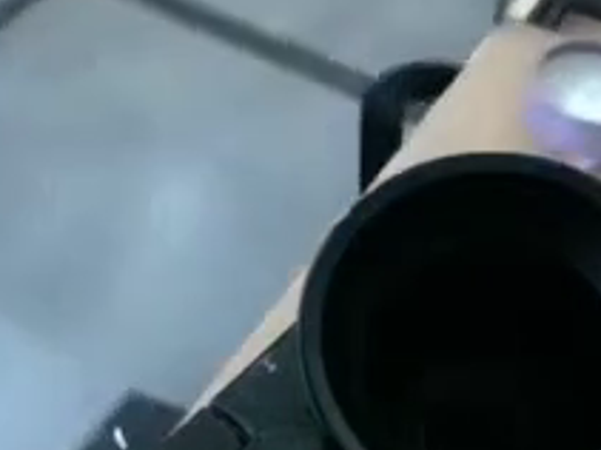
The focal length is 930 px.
Question: ok so pixel [166, 32] and pixel [294, 243], which one is further away from the camera in this shot
Reply in plain English.
Answer: That's pixel [166, 32].

Question: Kindly provide the distance between pixel [166, 32] and pixel [400, 44]. I need it in feet. Reply in plain English.
Answer: Looks like 1.7 feet.

Question: How much more distant from the viewpoint is pixel [400, 44] than pixel [140, 249] (feet)? Reply in plain English.
Answer: Roughly 0.9 feet farther from the camera.

Question: How far is pixel [112, 118] from me, looking through this camera (feet)? Reply in plain English.
Answer: Maybe 6.1 feet.

Question: Tell me the distance between the camera and pixel [522, 186]. I need it in feet. Reply in plain English.
Answer: It's about 0.3 feet away.

Question: How far from the camera would you say pixel [106, 163] is (feet)? Reply in plain English.
Answer: 5.9 feet.

